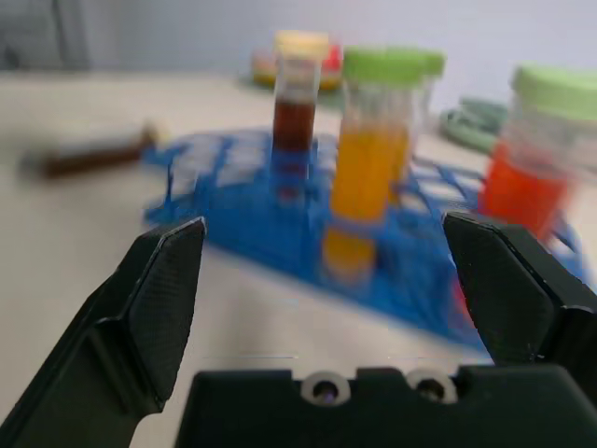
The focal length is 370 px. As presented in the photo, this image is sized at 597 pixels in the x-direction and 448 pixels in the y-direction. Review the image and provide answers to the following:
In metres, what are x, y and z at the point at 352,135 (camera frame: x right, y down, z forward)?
(0.027, -0.041, 0.170)

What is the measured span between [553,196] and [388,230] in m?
0.069

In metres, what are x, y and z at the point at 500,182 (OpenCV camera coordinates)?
(0.089, -0.018, 0.157)

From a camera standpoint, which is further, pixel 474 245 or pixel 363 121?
pixel 363 121

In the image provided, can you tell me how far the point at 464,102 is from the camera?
521 mm

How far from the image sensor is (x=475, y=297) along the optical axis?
87mm

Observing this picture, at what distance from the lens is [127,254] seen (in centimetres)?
7.4

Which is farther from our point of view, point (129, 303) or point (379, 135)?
point (379, 135)

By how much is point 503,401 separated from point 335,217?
0.142 m

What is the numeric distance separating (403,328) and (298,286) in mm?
57

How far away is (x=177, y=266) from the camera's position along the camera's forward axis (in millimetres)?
82

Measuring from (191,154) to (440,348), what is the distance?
0.607ft

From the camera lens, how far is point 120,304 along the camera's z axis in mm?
62

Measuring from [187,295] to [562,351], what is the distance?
0.076 metres

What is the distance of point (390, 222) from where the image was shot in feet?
0.618

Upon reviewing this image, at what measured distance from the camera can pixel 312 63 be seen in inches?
9.24

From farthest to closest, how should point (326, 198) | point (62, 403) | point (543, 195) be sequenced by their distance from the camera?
point (326, 198)
point (543, 195)
point (62, 403)

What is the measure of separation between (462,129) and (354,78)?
1.311 ft

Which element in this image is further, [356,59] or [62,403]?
[356,59]

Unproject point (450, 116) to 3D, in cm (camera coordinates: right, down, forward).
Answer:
(23.5, -16.2, 55.0)

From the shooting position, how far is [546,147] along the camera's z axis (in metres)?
0.139

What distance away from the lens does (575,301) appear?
60 millimetres

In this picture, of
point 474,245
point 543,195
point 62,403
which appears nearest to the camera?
point 62,403
